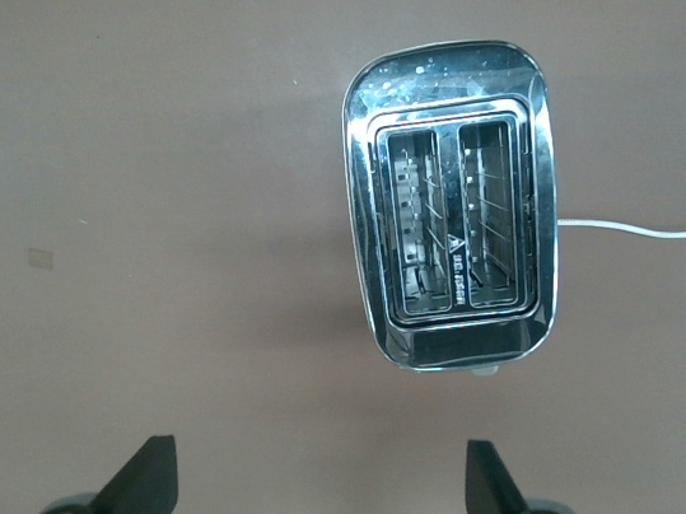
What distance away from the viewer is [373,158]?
14.48 inches

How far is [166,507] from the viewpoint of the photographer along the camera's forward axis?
5.99 inches

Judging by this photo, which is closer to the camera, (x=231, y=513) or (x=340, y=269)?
(x=340, y=269)

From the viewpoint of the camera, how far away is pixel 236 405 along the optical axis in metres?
0.619

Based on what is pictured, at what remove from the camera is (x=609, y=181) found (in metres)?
0.535

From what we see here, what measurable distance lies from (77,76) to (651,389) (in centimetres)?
75.8

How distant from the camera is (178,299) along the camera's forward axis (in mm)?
594

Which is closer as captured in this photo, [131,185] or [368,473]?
[131,185]

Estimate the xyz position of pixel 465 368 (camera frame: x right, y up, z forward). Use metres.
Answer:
(0.100, -0.092, 0.399)

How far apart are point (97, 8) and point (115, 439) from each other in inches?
20.22

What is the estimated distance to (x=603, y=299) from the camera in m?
0.562

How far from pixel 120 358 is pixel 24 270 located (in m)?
0.153

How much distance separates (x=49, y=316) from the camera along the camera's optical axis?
60.8 centimetres

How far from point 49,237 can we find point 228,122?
0.841ft

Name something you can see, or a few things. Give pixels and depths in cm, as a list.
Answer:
- toaster (451, 204): 37.1 cm

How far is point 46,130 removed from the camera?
562mm

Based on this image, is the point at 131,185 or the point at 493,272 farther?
the point at 131,185

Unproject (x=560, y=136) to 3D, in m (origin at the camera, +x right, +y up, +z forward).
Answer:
(0.236, 0.130, 0.529)
